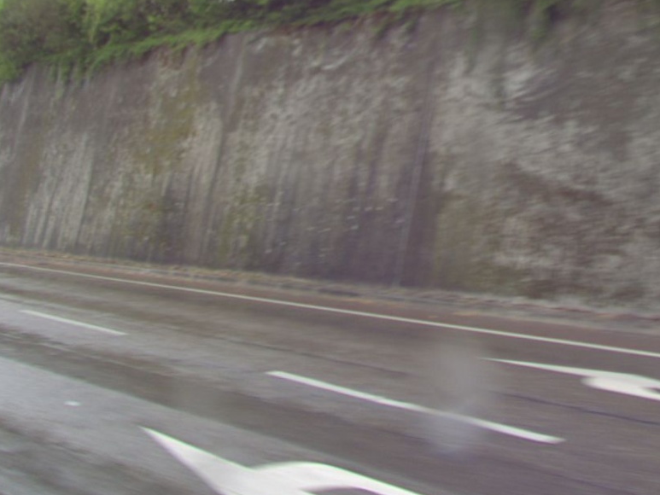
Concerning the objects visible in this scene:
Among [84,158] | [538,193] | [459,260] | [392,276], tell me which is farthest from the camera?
[84,158]

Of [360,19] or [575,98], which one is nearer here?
[575,98]

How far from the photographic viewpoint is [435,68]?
519 inches

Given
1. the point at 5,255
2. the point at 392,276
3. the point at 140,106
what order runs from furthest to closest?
the point at 5,255
the point at 140,106
the point at 392,276

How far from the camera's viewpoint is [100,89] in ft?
75.7

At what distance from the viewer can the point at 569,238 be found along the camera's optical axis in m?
10.6

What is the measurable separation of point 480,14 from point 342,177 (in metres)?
3.58

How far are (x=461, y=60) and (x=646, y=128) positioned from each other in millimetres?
3572

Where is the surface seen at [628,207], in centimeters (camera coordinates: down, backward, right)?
(-46, -999, 362)

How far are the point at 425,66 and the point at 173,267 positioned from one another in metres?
7.52

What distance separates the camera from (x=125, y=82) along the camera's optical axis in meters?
21.9

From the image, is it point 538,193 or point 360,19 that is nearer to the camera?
point 538,193

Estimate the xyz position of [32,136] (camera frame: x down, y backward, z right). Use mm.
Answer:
(-3233, -26277, -8788)

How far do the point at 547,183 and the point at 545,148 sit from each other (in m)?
0.48

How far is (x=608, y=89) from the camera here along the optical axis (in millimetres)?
10542

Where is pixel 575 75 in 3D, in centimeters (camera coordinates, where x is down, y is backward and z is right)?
(-223, -1098, 328)

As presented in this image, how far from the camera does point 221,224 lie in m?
17.1

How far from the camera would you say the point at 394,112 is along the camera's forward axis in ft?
45.1

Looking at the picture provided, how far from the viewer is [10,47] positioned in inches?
1119

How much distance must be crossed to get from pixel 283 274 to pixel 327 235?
1276 mm

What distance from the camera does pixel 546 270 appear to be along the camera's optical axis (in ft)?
35.5

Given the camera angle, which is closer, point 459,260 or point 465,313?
point 465,313

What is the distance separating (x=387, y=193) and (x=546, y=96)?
127 inches
